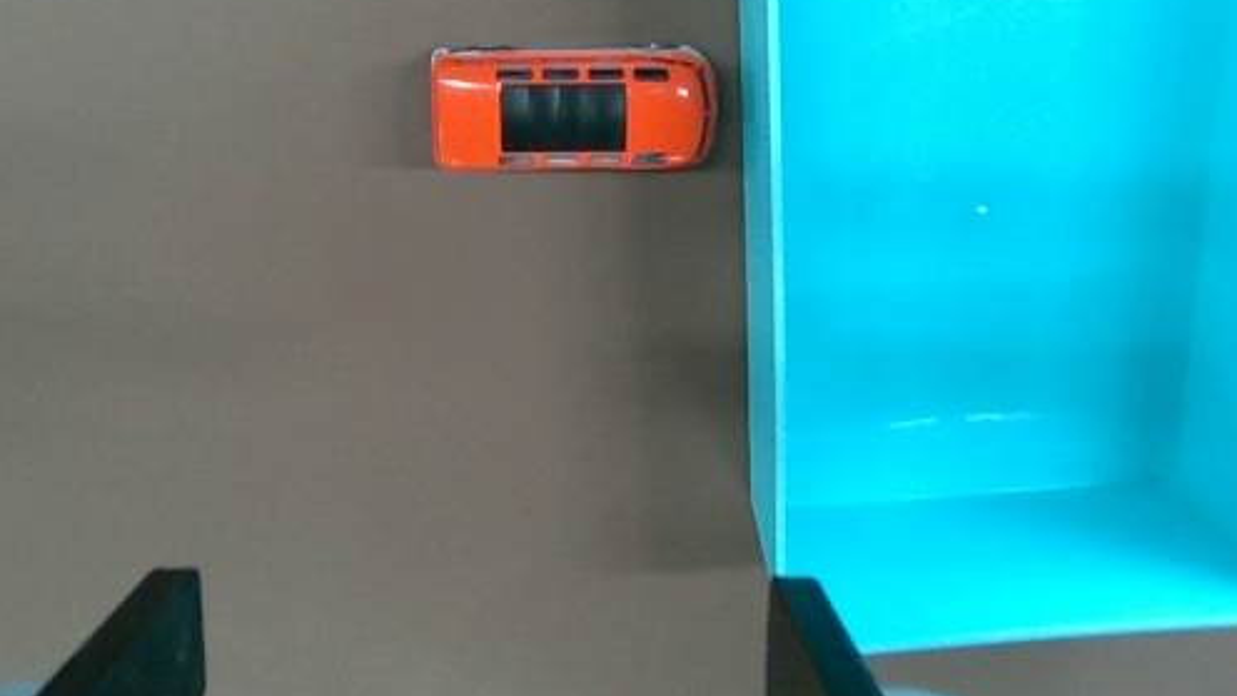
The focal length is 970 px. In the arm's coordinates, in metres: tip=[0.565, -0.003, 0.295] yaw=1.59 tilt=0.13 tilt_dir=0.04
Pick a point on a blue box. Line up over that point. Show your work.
Blue box: pixel (1046, 53)
Going straight down, the gripper lands at: (524, 219)
Gap right in the picture ≈ 0.238 m
Gap up in the picture ≈ 0.074 m
Picture right, in the arm's axes = (cos(yaw), sin(yaw)) = (cos(1.59), sin(1.59)) = (-0.019, 1.000)
Picture up, in the arm's axes = (-sin(yaw), cos(yaw)) = (-1.000, -0.019)
Move = gap right * picture right + gap up * picture up = 0.238 * (-0.019, 1.000) + 0.074 * (-1.000, -0.019) = (-0.079, 0.237) m
Target = tip + move = (0.565, -0.003) + (-0.079, 0.237) = (0.486, 0.234) m
Distance to move = sqrt((-0.079)^2 + 0.237^2) = 0.250 m
Lined up before moving (within 0.02 m)? 0.250 >= 0.02, so no
